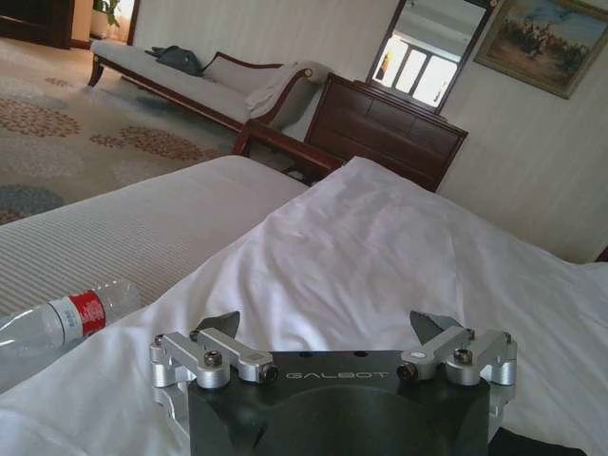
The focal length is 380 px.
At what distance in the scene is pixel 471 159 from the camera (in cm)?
327.8

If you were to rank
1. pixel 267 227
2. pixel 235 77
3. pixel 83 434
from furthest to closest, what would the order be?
1. pixel 235 77
2. pixel 267 227
3. pixel 83 434

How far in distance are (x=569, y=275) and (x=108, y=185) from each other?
2.02 metres

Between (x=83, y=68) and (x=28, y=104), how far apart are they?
1482mm

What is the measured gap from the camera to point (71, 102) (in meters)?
2.69

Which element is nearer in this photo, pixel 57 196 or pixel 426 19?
pixel 57 196

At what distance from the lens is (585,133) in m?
3.00

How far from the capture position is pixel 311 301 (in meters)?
0.55

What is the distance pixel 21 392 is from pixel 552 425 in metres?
0.64

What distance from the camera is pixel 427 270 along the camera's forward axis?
0.82m

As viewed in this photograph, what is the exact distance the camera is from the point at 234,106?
9.802 ft

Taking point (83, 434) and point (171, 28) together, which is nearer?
point (83, 434)

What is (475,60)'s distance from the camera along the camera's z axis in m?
3.03

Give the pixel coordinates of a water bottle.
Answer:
(57, 324)

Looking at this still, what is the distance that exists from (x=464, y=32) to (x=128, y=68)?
2.75m

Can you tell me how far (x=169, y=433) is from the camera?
0.31m

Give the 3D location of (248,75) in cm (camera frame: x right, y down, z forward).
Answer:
(-52.5, -145.3, 344.7)

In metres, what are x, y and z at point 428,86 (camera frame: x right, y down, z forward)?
(1.048, -1.239, 3.165)
